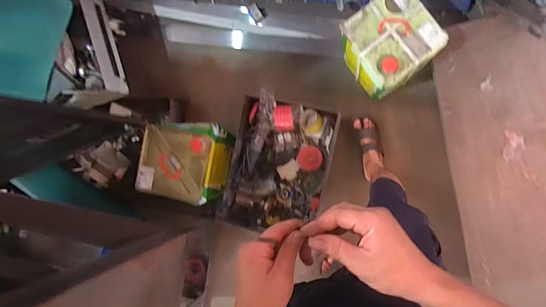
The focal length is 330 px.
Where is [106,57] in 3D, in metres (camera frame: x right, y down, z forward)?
(-0.641, -0.376, 1.370)

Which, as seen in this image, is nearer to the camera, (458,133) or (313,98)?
(458,133)

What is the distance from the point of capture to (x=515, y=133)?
1.017m

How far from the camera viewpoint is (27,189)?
156.1 centimetres

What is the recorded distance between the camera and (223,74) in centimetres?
154.9

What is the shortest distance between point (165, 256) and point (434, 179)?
3.327 feet

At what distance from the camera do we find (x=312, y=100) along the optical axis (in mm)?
1291

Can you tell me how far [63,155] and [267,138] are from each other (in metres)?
0.875

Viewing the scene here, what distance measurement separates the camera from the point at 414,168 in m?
1.259

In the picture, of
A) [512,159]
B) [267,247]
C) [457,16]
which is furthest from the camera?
[457,16]

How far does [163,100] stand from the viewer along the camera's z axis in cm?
153.1

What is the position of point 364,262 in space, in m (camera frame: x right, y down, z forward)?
(0.099, 0.117, 0.340)

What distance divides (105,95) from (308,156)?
880 mm

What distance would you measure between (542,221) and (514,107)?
15.66 inches

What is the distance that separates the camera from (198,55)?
1.560 m

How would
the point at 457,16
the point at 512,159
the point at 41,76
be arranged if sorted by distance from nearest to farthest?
the point at 512,159 < the point at 457,16 < the point at 41,76

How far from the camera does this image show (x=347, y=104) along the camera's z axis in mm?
1313

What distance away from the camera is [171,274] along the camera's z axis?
1.168 meters

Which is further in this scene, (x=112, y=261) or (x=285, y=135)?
(x=285, y=135)

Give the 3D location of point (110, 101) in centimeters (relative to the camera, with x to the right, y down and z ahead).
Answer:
(-66.7, -21.8, 145.6)

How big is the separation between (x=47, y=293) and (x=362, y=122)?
1075mm

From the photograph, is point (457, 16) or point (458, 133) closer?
point (458, 133)

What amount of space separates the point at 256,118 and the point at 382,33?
22.62 inches
